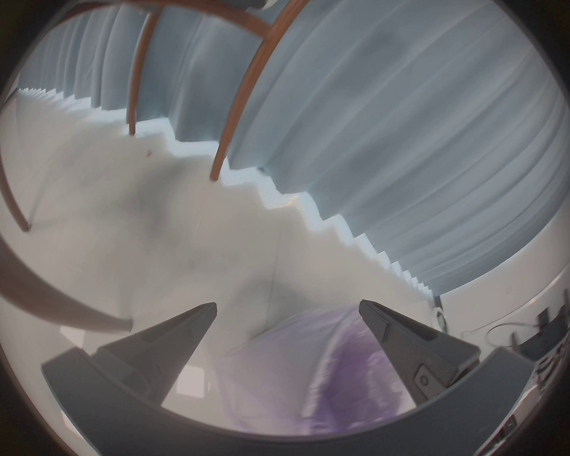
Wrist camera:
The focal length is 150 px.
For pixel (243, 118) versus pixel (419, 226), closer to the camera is pixel (243, 118).
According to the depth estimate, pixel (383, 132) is 37.1 centimeters from the camera.
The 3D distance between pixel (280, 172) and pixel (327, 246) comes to 32.8 centimeters.
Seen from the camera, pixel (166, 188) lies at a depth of 33.9 centimeters.
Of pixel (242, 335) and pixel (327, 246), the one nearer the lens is pixel (242, 335).
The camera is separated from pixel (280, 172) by 48.8 centimeters.
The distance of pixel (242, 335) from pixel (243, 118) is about 52.4 centimeters.
